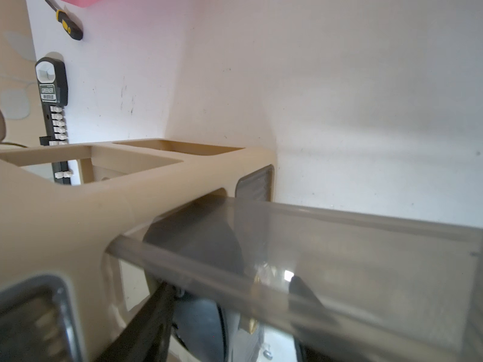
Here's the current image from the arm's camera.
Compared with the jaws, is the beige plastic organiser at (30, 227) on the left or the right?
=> left
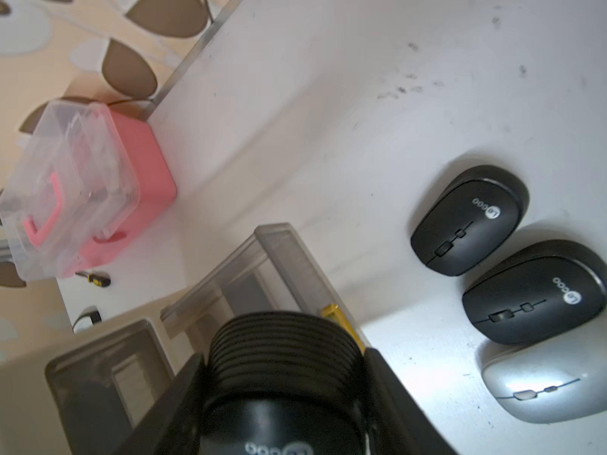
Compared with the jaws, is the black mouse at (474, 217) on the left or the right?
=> right
